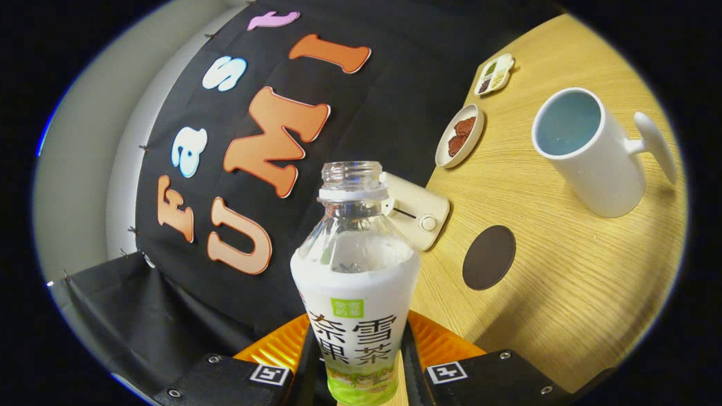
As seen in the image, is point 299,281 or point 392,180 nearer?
point 299,281

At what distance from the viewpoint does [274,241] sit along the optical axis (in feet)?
2.420

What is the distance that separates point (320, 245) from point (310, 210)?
2.085 feet

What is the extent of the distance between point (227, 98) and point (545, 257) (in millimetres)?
1004

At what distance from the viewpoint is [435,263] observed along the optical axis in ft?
1.179

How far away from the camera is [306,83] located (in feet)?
2.098

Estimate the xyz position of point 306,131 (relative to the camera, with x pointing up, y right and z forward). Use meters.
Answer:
(0.256, -0.167, 0.658)

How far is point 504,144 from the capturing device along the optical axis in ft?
1.058

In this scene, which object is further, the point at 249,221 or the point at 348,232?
the point at 249,221

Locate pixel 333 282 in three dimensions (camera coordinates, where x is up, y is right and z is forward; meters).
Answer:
(-0.034, -0.010, 0.078)

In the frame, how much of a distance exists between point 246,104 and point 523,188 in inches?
33.09

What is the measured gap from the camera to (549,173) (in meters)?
0.199

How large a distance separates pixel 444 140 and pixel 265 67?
0.699 meters

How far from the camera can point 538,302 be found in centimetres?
13.3

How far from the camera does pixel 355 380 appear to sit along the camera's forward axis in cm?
9.6

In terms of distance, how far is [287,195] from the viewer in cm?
69.7

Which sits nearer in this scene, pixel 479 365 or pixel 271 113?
pixel 479 365

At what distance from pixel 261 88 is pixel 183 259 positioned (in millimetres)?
923

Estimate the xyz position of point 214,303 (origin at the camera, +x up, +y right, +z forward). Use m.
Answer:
(-0.546, -0.716, 0.820)

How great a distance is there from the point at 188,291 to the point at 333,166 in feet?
4.047

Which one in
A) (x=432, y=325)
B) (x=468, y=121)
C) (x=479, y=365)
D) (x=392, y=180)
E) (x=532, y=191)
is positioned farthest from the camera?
(x=468, y=121)

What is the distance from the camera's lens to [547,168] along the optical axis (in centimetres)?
20.5

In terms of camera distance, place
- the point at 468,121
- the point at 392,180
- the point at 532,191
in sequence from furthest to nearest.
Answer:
the point at 468,121 → the point at 392,180 → the point at 532,191
